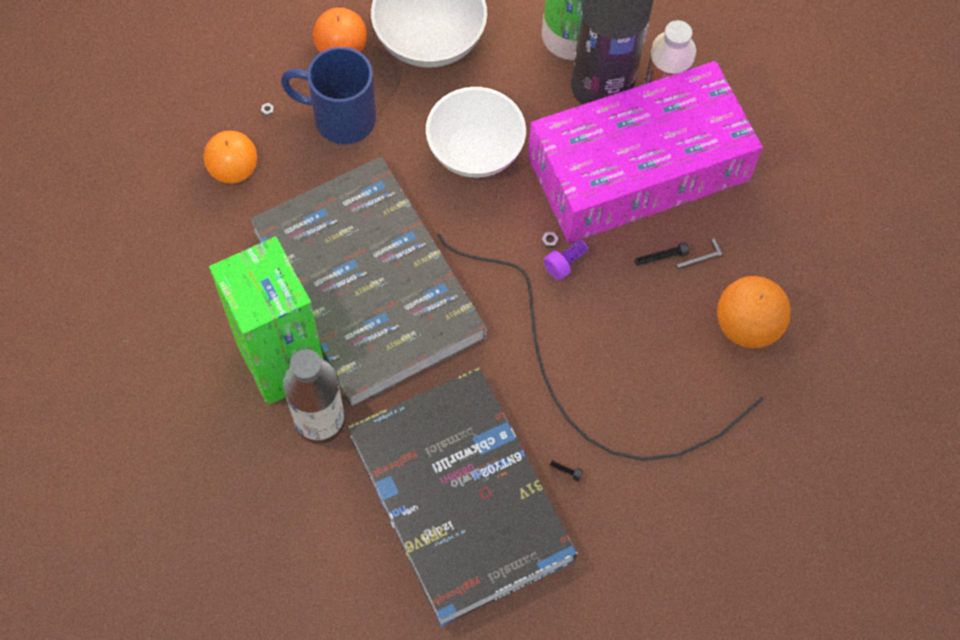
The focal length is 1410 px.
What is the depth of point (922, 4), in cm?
175.4
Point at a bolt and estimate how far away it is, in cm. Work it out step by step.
Position in the image: (563, 260)
Edges: (548, 271), (584, 243)
Apparent span = √((584 − 548)² + (271 − 243)²) = 46 px
Actual span ≈ 5.4 cm
Distance from the camera = focal length × actual span ÷ apparent span = 1410 × 5.4 ÷ 46 = 165.5 cm
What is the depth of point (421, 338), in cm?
152.5
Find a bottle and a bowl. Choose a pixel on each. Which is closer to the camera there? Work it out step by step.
Bottle: pixel (314, 397), depth ≈ 139.5 cm
Bowl: pixel (429, 29), depth ≈ 171.8 cm
Comparison: 139.5 < 171.8
Closer to the camera: bottle
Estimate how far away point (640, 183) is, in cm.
155.6
